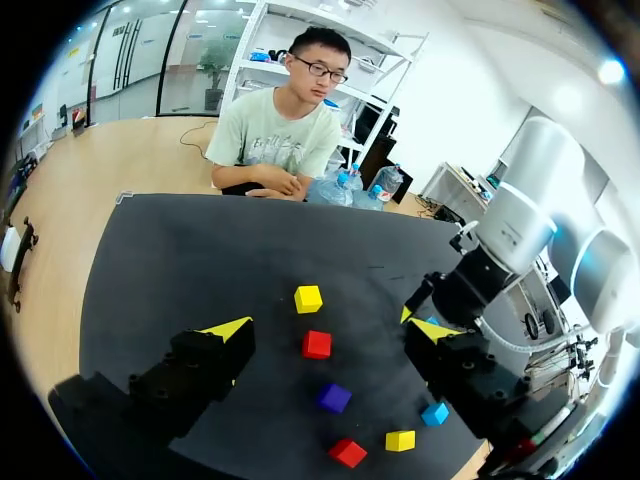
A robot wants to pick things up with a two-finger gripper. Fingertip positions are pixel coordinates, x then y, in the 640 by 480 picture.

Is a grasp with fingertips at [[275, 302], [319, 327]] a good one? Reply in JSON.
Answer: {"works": false, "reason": "slips"}

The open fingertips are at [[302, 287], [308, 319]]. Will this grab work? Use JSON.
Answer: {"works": true}

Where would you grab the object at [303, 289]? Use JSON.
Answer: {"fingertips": [[285, 288], [326, 314]]}

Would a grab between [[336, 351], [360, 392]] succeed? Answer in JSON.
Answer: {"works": false, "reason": "misses"}

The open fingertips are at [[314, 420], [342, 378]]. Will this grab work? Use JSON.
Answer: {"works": true}

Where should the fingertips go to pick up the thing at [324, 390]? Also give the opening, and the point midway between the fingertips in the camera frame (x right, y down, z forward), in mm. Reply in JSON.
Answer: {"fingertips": [[311, 388], [345, 408]], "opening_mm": 54, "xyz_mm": [-1, 197, 216]}

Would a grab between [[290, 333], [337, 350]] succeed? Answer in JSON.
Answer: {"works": true}

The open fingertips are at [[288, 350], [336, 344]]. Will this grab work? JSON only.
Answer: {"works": true}

